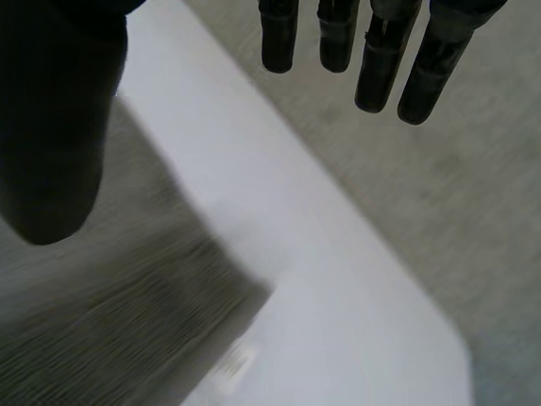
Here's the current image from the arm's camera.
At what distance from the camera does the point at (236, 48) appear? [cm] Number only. 68.3
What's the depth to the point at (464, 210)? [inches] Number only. 22.6
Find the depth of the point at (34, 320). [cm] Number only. 18.9
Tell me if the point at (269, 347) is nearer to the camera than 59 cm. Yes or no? yes
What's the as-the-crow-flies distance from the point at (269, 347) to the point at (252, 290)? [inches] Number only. 1.9
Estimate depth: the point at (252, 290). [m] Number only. 0.318
